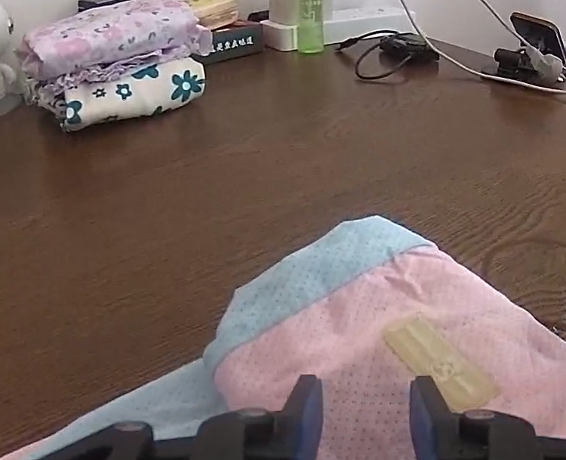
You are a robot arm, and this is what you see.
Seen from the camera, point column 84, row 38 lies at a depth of 43.3 centimetres.
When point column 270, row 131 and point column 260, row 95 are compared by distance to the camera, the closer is point column 270, row 131.
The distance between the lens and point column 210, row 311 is 26.5 centimetres.
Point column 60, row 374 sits 23.3 centimetres from the camera.
